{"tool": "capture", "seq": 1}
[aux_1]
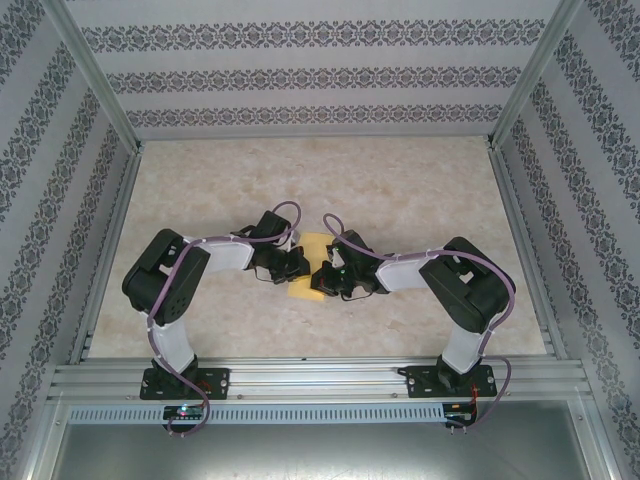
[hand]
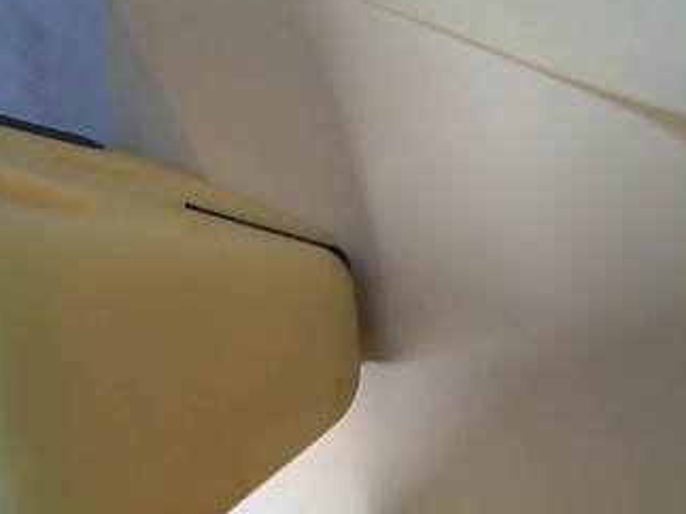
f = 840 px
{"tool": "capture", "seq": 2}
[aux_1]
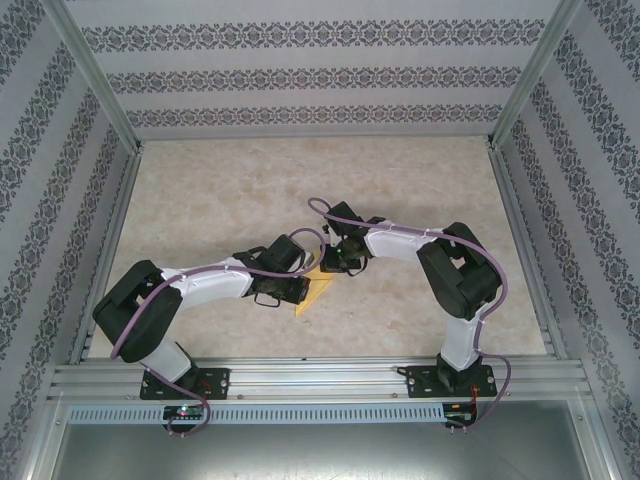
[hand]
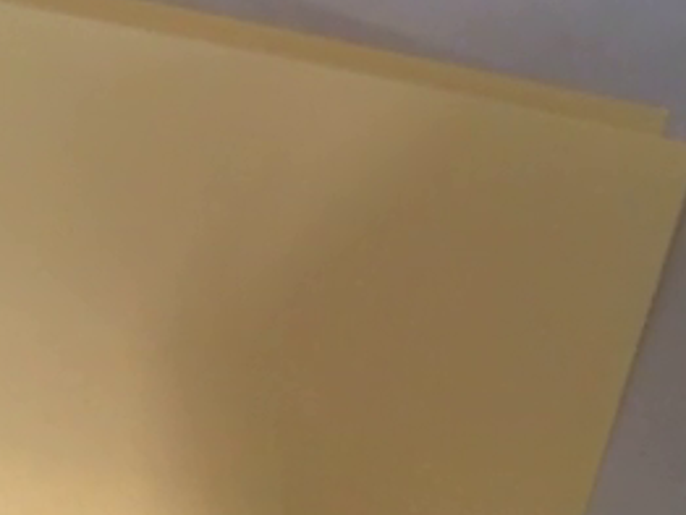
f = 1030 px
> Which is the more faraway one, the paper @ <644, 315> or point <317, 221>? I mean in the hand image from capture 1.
point <317, 221>
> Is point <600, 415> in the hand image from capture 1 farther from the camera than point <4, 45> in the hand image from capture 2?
No.
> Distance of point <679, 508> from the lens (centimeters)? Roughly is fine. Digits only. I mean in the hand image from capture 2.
8
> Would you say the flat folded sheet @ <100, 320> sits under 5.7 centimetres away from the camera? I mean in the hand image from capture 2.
No.
